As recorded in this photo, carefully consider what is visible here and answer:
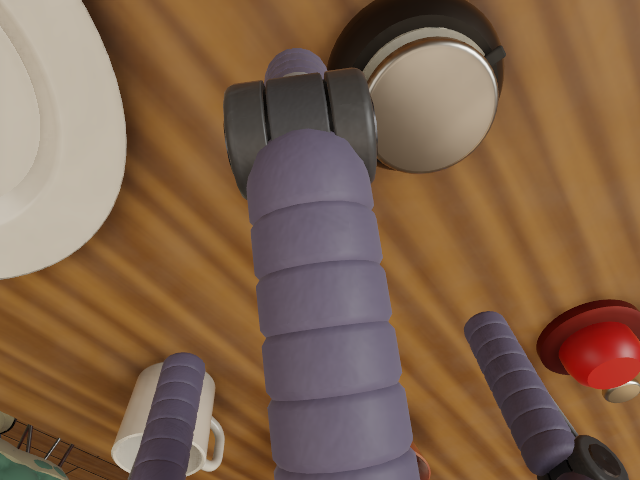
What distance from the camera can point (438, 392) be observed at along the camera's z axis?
540 mm

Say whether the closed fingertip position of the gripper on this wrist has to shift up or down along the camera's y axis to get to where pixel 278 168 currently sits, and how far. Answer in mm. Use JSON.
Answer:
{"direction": "up", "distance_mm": 18}

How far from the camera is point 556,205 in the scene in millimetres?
384

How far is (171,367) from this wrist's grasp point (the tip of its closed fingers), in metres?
0.06

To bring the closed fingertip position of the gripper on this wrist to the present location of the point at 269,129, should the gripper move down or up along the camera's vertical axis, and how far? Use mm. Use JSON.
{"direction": "up", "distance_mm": 23}

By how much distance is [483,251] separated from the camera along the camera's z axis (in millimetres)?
411

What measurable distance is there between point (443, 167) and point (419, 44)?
7.9 cm

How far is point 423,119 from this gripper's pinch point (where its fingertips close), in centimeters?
17.2

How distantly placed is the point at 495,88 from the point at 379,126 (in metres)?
0.07

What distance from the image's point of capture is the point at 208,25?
0.29 metres

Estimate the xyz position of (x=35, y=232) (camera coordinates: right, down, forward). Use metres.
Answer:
(-0.226, -0.006, 0.352)

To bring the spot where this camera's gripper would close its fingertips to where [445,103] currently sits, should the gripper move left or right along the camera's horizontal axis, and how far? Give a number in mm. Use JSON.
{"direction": "right", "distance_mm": 73}

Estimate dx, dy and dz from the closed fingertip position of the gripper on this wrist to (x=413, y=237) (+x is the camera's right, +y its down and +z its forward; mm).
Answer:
(82, -13, 265)

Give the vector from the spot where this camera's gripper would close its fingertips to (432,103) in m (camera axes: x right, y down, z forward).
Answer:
(0.065, -0.092, 0.131)

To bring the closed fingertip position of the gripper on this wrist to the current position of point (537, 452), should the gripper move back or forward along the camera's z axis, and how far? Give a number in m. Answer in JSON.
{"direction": "back", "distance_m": 0.024}

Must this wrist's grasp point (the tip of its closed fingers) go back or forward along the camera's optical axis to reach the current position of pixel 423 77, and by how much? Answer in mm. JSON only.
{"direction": "forward", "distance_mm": 122}

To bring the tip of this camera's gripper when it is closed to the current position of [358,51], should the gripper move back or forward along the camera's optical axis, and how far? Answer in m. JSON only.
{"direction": "forward", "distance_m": 0.138}

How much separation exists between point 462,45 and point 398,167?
7.9 centimetres

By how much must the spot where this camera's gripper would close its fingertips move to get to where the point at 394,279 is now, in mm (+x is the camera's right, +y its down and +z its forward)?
(70, 27, 294)

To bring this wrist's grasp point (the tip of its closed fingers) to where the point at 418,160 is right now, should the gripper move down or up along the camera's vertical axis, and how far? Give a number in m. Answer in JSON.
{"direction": "up", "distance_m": 0.062}
